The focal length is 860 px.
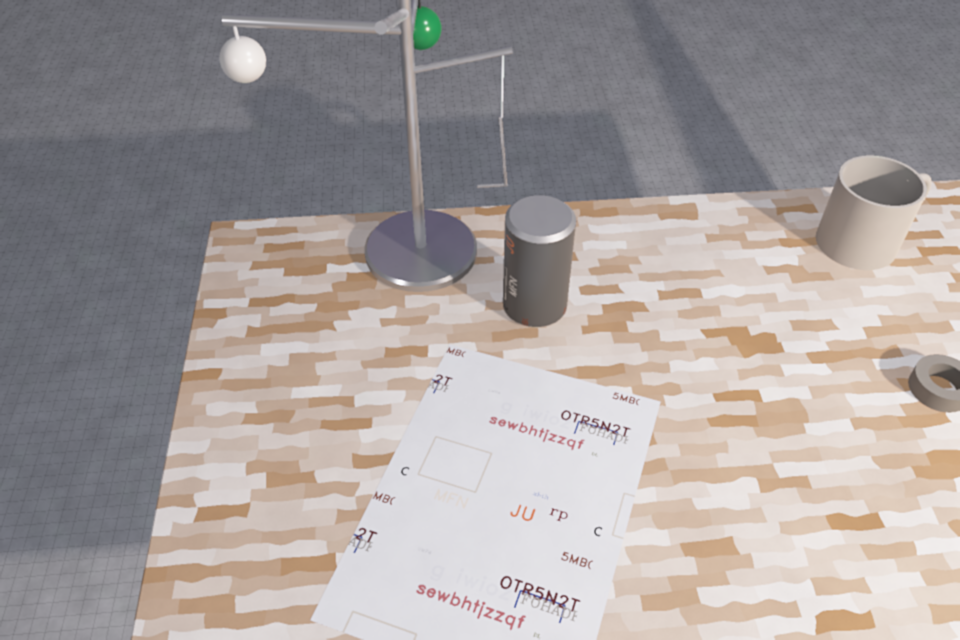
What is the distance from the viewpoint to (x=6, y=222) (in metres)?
2.14

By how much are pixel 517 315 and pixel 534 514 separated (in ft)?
0.70

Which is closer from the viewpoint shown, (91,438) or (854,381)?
(854,381)

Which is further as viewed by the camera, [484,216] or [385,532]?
[484,216]

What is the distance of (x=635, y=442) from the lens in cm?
77.0

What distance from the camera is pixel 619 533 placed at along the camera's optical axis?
70.9 cm

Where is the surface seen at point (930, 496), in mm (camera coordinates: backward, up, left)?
(-732, -150, -383)

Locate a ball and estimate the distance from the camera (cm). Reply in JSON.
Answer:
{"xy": [242, 59], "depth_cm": 74.9}

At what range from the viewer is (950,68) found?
2.61m

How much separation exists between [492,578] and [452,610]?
4.1 centimetres

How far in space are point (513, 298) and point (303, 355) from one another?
0.21m

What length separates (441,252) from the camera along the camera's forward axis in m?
0.92

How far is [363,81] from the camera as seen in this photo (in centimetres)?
256.8

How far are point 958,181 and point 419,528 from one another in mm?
768

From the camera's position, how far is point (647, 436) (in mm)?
774

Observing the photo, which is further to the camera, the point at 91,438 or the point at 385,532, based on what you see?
the point at 91,438

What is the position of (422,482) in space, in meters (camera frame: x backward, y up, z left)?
(-0.742, -0.140, 0.050)

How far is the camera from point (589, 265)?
924 mm

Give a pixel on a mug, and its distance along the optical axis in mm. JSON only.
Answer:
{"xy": [864, 222], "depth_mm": 877}
